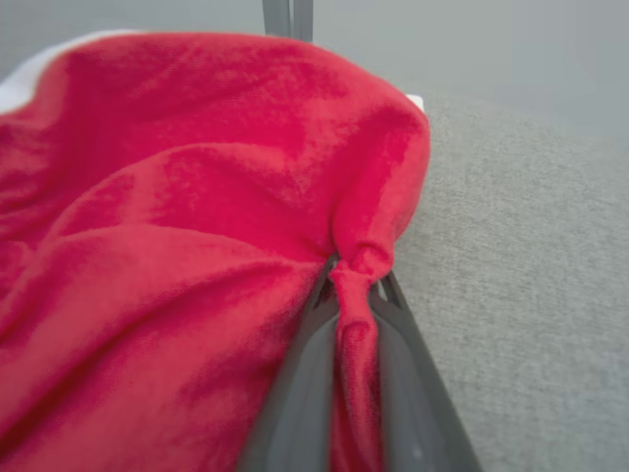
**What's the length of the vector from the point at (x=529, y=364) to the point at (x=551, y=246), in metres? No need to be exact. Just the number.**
0.06

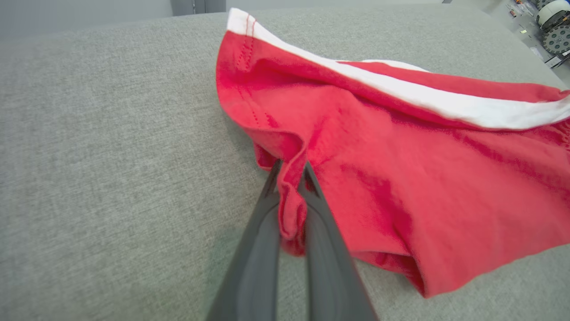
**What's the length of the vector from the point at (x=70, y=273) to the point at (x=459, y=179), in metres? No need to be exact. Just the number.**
0.23

